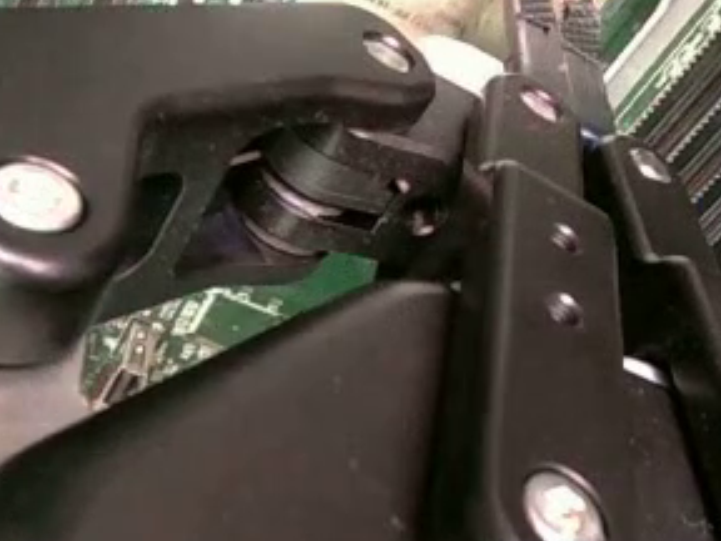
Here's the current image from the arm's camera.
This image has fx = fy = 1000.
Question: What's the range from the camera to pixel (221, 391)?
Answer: 75 mm

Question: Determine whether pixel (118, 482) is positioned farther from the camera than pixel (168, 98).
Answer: no

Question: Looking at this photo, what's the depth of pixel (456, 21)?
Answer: 156 mm

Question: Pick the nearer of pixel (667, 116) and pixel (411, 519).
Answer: pixel (411, 519)

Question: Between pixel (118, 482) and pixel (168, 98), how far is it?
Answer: 41 mm

